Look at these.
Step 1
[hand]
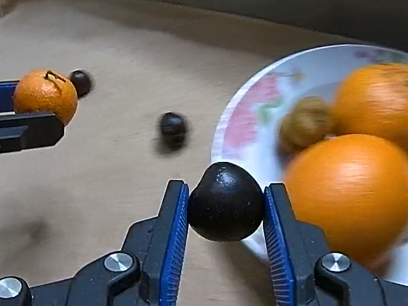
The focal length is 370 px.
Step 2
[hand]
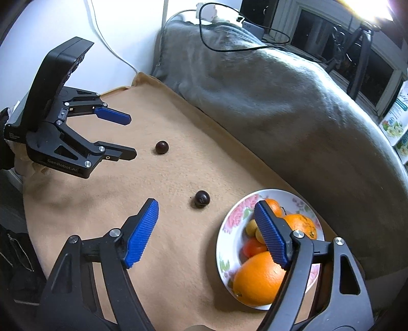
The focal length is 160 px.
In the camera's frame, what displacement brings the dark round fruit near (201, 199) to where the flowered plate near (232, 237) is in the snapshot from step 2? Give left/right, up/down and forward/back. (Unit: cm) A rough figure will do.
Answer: 4 cm to the right, 5 cm down, 3 cm back
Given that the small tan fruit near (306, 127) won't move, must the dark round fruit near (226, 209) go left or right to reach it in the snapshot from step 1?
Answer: right
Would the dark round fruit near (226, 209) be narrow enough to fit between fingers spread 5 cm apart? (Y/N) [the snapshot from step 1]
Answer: Y
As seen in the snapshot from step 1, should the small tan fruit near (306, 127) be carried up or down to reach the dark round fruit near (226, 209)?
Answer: down
